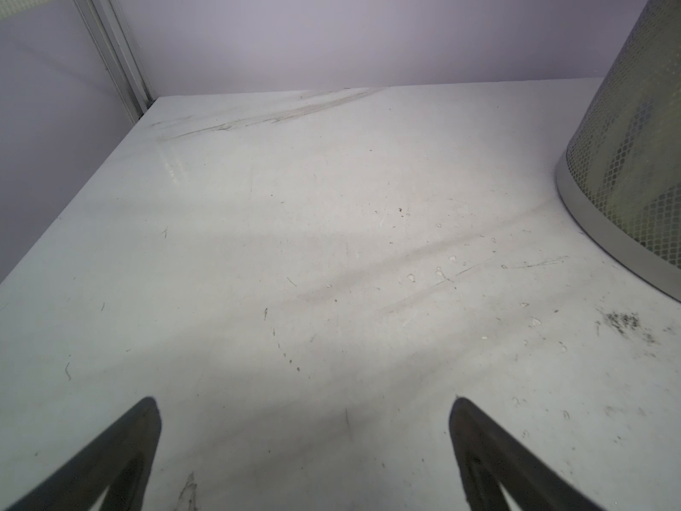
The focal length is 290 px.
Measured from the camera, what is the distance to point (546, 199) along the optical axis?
245 millimetres

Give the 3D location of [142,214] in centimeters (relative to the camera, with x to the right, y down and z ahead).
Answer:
(-17.2, -3.3, 23.0)

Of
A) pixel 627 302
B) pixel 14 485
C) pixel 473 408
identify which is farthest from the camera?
pixel 627 302

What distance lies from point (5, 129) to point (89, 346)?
0.657ft

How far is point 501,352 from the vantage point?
167 millimetres

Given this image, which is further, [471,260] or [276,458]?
[471,260]

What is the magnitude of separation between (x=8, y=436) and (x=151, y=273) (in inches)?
4.10

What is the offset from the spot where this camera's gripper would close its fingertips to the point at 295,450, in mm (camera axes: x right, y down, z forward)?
(-9, 36, 40)

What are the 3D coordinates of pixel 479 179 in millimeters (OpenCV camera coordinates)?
(115, -60, 259)

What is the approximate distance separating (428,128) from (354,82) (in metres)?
0.148

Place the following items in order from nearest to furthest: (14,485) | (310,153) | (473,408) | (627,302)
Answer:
(473,408), (14,485), (627,302), (310,153)

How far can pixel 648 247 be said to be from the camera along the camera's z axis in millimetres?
192

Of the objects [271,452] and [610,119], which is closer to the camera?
[271,452]

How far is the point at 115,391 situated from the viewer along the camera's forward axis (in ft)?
0.476

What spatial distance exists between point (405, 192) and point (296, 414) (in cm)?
17.9

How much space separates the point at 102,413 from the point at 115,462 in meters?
0.103

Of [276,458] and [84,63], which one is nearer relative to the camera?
[276,458]

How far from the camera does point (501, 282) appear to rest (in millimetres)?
195

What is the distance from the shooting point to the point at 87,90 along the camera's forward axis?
296 millimetres

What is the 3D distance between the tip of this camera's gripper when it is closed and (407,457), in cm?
6.9

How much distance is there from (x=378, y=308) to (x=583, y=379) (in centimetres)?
10.4

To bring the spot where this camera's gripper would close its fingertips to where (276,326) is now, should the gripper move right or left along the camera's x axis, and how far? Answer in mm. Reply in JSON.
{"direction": "left", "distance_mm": 27}

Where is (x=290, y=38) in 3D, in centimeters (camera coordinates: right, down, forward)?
(-6.5, -25.6, 35.3)

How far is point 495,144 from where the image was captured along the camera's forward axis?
292 millimetres

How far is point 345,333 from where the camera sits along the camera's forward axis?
17.1 cm

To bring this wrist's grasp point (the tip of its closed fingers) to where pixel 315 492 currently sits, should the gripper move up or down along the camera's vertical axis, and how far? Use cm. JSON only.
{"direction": "down", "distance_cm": 4.7}

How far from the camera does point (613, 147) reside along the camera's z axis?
0.201 m
